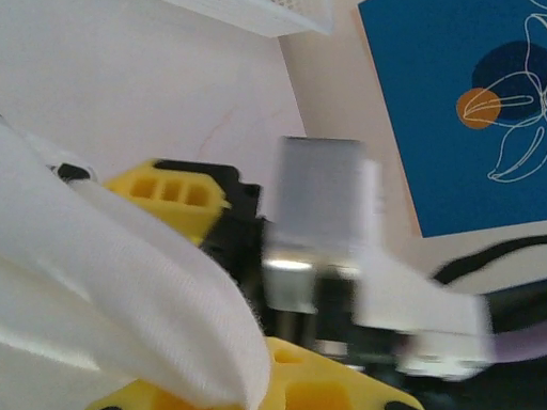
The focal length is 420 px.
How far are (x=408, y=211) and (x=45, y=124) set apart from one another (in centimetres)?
58.8

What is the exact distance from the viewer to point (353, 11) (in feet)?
2.36

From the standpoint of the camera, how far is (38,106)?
1.187 ft

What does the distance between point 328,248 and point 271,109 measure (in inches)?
22.92

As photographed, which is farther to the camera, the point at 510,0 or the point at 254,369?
the point at 510,0

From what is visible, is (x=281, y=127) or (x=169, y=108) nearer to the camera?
(x=169, y=108)

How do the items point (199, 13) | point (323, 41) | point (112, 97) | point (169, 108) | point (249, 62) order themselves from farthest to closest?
point (323, 41) > point (249, 62) > point (199, 13) > point (169, 108) > point (112, 97)

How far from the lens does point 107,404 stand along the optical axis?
0.208ft

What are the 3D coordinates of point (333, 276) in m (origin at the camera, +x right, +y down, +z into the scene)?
(0.015, 0.018, 0.107)

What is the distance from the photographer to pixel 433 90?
0.68 meters

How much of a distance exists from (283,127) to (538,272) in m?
0.45

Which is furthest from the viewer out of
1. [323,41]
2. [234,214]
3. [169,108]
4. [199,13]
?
[323,41]

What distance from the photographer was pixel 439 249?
73.1cm

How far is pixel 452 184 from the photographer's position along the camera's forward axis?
698 mm

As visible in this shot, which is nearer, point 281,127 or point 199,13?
point 199,13

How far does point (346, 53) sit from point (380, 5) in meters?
0.09

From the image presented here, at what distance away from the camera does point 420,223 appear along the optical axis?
739mm

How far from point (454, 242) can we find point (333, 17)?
1.366 feet

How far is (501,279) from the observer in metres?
0.69

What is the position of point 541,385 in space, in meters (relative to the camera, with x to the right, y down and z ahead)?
(0.083, 0.057, 0.136)

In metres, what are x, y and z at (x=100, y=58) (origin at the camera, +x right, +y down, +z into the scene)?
(-0.180, -0.153, 0.425)

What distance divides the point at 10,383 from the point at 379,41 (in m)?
0.69

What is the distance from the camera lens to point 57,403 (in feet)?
1.07
